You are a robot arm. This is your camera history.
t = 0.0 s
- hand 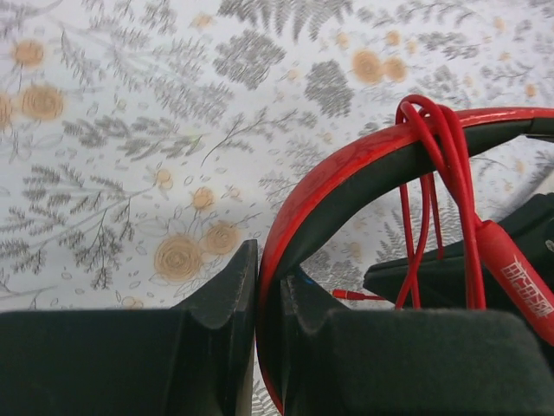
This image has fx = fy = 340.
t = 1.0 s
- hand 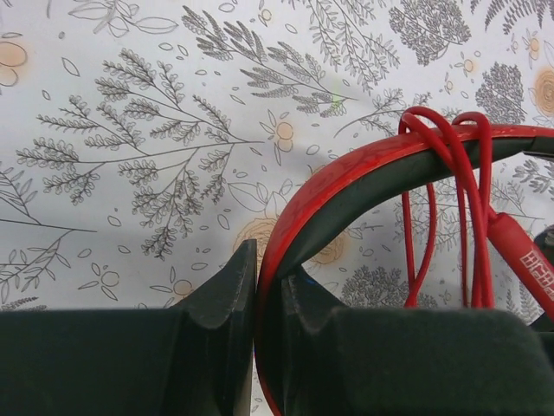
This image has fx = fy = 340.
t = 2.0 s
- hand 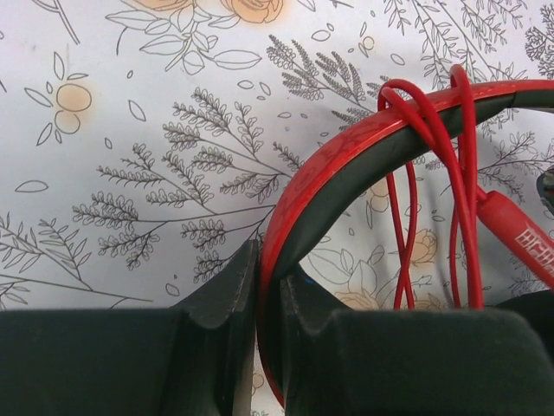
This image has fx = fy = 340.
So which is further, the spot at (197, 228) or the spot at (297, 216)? spot at (197, 228)
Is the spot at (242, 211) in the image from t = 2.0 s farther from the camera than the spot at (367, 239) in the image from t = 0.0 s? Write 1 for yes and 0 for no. 0
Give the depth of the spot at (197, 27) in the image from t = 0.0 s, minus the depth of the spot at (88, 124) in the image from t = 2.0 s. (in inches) 6.8
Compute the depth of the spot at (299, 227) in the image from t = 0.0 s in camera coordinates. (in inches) 4.1
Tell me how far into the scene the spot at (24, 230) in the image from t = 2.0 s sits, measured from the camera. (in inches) 5.3
